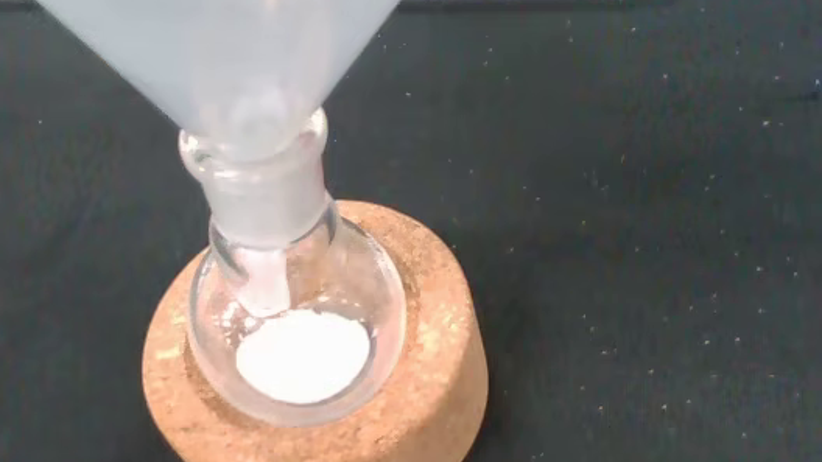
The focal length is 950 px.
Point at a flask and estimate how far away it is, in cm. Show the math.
Pixel: (290, 319)
Edge pixels: (191, 289), (388, 255)
Size in pixels = √((388 - 191)² + (289 - 255)²) = 200 px
Real size ≈ 4.5 cm
Depth = focal length · real size / size in pixels = 950 · 4.5 / 200 = 21.4 cm
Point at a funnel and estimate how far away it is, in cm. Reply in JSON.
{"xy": [215, 22], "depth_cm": 11.3}
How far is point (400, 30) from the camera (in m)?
0.320
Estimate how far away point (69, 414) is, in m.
0.259
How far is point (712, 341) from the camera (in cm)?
22.5
